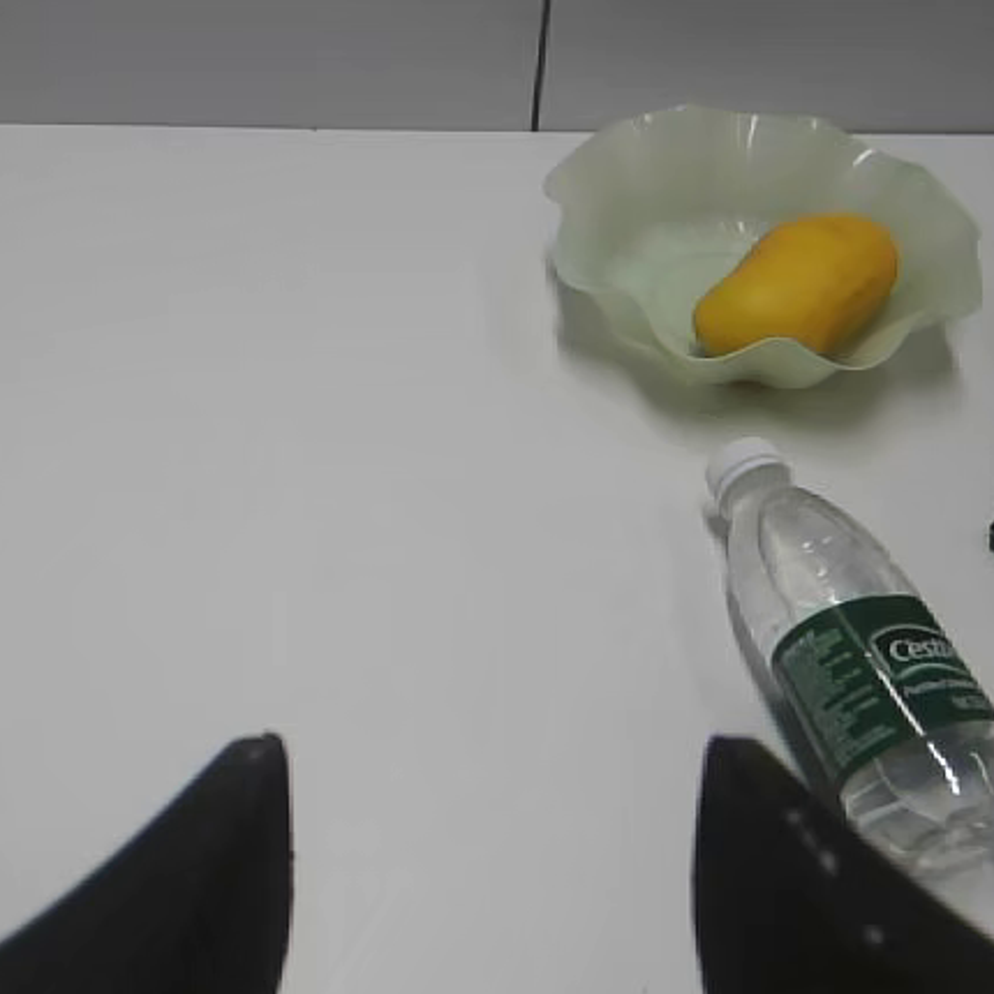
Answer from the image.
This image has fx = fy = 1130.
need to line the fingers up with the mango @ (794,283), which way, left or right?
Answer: For the mango @ (794,283), it's right.
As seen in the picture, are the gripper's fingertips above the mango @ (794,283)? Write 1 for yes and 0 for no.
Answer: 0.
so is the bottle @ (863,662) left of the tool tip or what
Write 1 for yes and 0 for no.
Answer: 0
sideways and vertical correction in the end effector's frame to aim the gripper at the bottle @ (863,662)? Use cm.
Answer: Shift 12.7cm right and 10.4cm down.
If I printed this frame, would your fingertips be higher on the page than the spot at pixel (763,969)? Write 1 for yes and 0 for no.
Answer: 1.
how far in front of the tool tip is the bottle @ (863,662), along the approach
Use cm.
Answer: Close to 23.4cm.
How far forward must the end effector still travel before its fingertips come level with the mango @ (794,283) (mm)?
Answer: It's 422mm.
